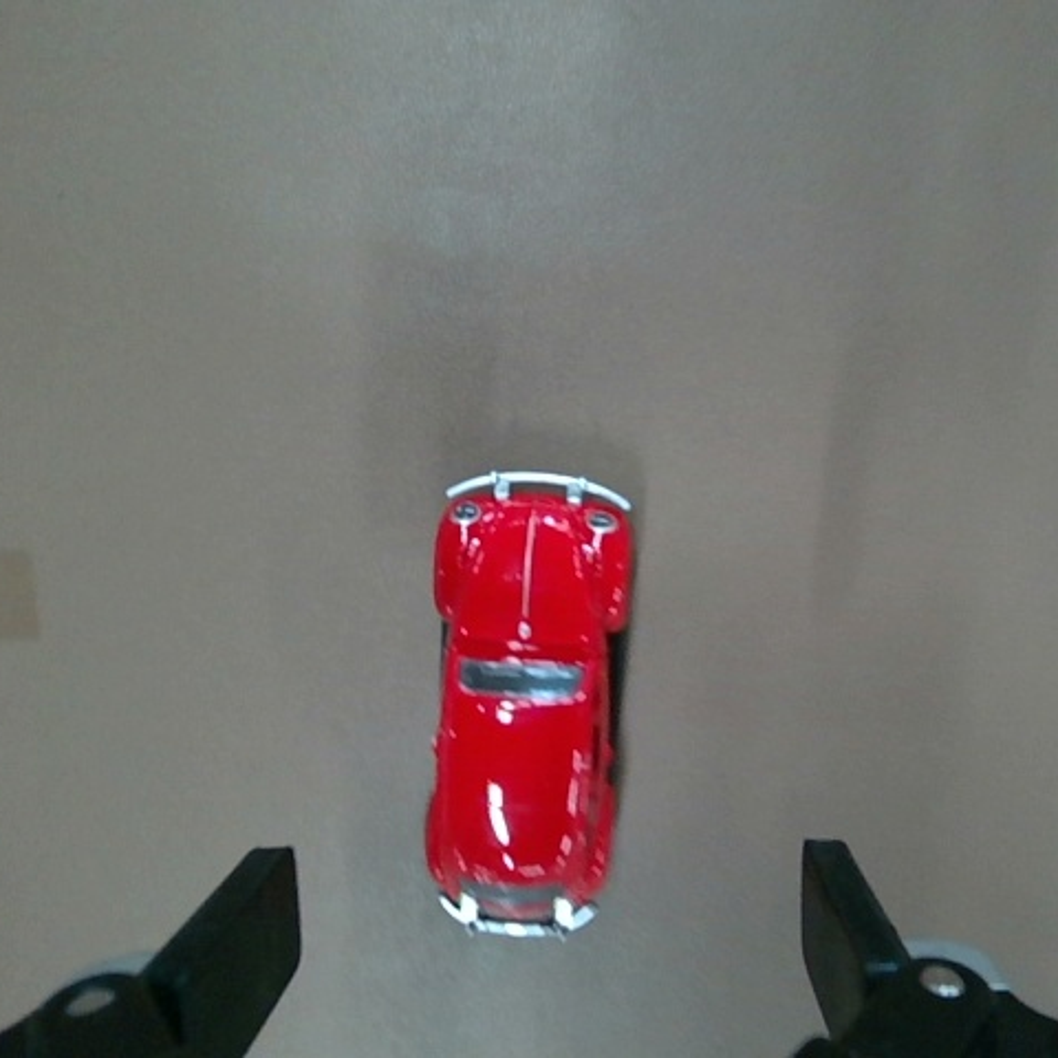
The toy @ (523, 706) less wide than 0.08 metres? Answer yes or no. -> yes
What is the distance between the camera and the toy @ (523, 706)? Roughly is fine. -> The range from the camera to the toy @ (523, 706) is 7 inches.
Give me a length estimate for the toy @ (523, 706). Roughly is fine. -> The maximum extent of the toy @ (523, 706) is roughly 4 inches.
